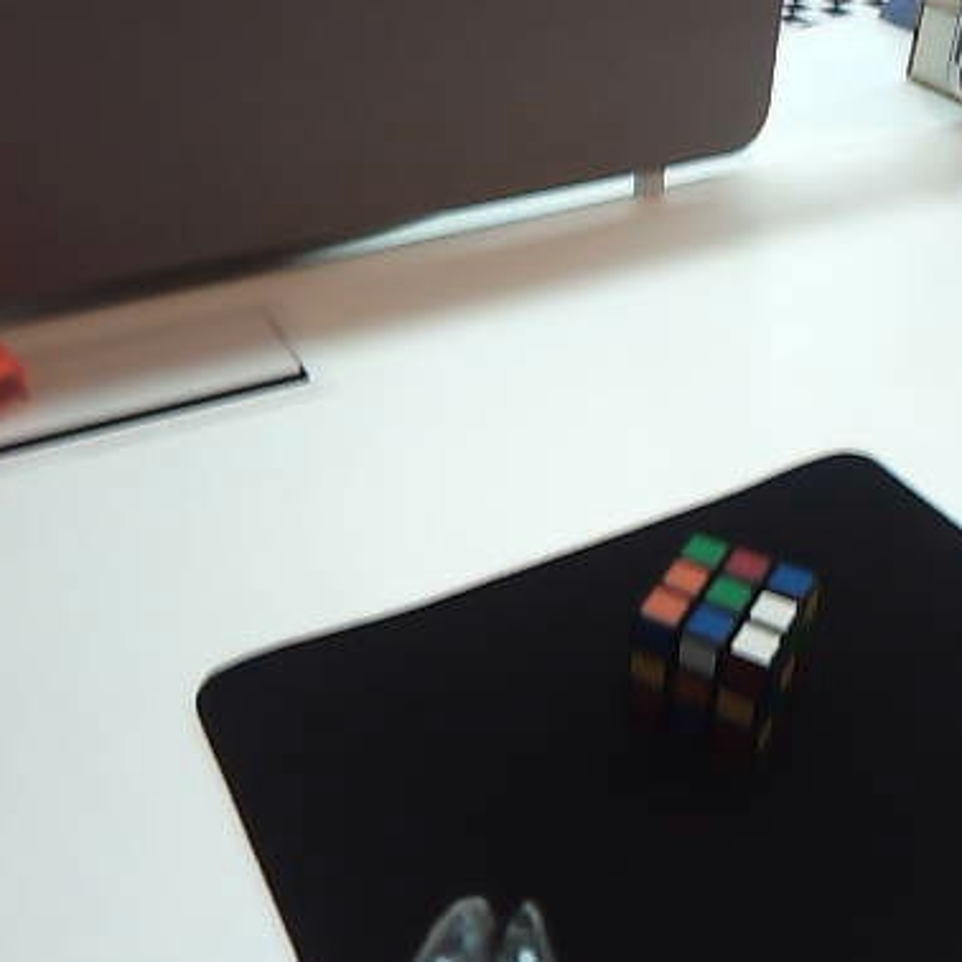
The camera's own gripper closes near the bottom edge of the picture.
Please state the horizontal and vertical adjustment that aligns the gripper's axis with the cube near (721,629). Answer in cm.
4.9 centimeters right / 17.8 centimeters down

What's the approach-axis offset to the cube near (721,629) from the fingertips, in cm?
29.3 centimeters

